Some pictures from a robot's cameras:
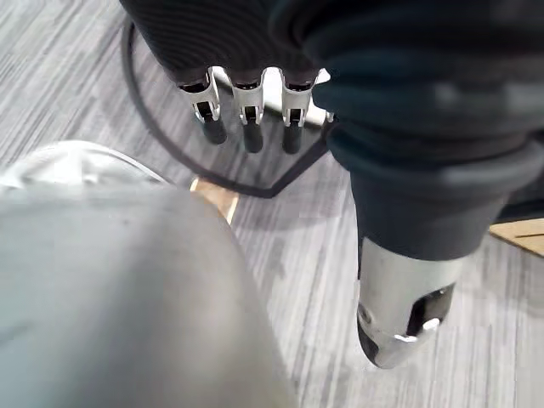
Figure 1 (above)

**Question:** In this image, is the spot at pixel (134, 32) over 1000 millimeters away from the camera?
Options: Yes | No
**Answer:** No

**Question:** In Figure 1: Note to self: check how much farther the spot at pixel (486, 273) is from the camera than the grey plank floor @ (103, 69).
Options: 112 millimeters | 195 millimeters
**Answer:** 195 millimeters

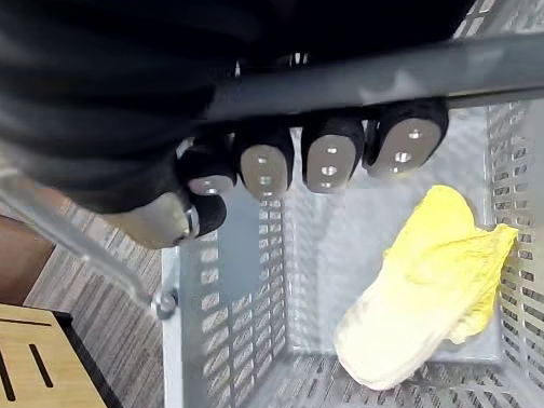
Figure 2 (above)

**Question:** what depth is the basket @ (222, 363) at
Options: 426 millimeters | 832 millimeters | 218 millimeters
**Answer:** 218 millimeters

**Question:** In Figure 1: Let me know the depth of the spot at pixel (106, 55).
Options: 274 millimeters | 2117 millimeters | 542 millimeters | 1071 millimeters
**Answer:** 542 millimeters

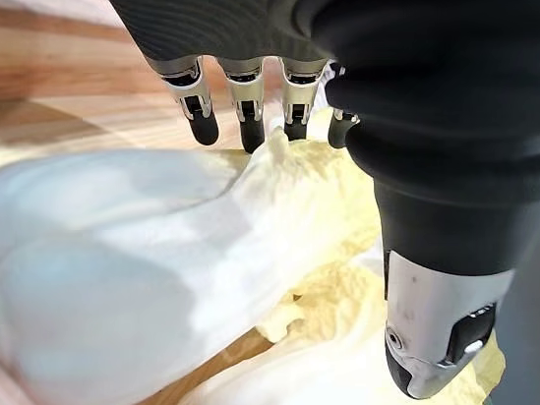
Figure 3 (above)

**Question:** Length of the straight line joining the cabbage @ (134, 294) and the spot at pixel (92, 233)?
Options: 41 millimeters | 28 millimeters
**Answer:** 41 millimeters

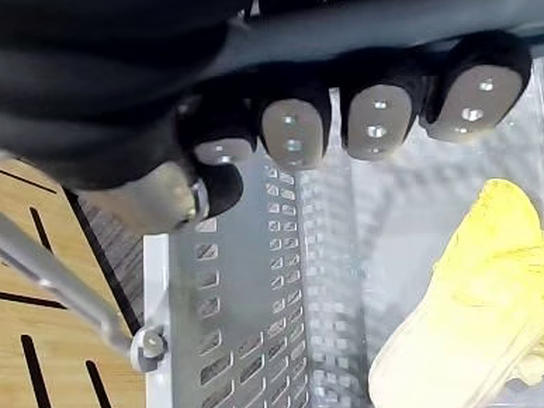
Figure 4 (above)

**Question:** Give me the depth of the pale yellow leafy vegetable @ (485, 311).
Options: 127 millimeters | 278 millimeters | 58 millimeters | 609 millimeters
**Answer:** 278 millimeters

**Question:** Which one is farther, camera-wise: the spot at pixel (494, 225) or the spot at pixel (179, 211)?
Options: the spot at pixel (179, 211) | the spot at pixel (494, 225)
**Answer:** the spot at pixel (494, 225)

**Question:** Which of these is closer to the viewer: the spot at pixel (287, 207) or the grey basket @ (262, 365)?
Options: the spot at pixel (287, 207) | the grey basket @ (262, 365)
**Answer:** the grey basket @ (262, 365)

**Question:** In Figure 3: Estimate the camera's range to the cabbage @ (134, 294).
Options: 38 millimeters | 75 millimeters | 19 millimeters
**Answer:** 75 millimeters

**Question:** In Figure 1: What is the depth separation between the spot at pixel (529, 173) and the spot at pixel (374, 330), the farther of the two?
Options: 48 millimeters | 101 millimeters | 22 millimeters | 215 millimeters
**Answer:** 48 millimeters

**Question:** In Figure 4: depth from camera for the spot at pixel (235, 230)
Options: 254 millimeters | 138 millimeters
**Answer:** 254 millimeters

